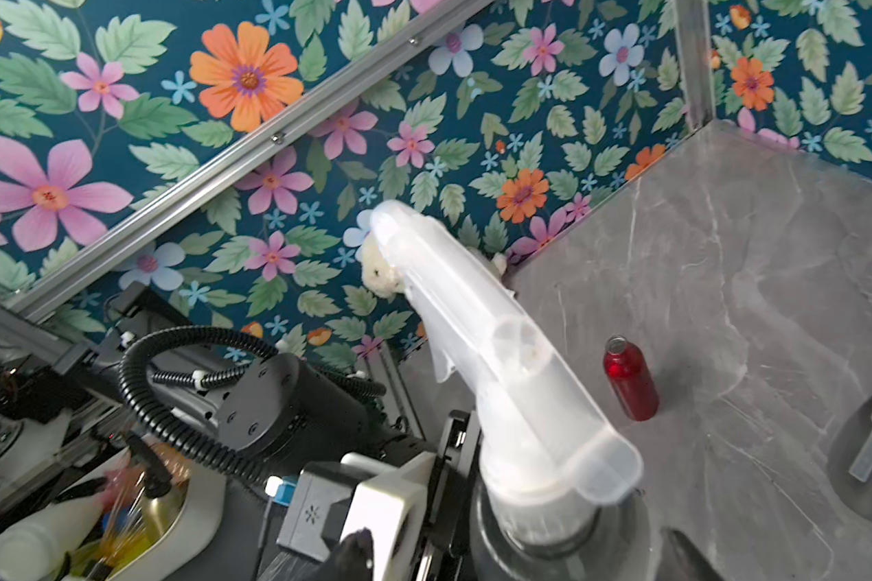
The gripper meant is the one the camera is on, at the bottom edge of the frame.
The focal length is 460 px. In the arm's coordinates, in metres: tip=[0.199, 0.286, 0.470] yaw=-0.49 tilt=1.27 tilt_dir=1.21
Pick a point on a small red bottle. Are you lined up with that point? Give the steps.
Small red bottle: at (630, 378)
Where the gripper would land if lowered straight down: below the picture
Gap right in the picture ≈ 0.010 m
Gap up in the picture ≈ 0.274 m
Picture right, in the arm's axes = (cos(yaw), sin(yaw)) = (cos(-0.49), sin(-0.49)) = (0.882, -0.471)
Picture up, in the arm's axes = (-sin(yaw), cos(yaw)) = (0.471, 0.882)
Move = gap right × picture right + gap up × picture up = 0.010 × (0.882, -0.471) + 0.274 × (0.471, 0.882) = (0.138, 0.237) m
New position = tip + move = (0.199, 0.286) + (0.138, 0.237) = (0.337, 0.523) m
Distance to move = √(0.138² + 0.237²) = 0.274 m
Lined up (within 0.02 m)? 0.274 ≥ 0.02, so no
